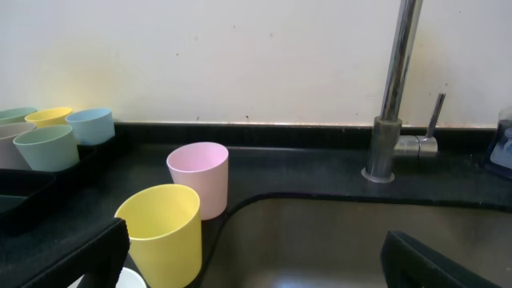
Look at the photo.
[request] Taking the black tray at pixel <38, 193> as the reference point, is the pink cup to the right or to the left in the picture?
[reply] right
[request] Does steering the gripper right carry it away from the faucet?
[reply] nope
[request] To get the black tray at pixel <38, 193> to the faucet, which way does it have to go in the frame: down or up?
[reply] up
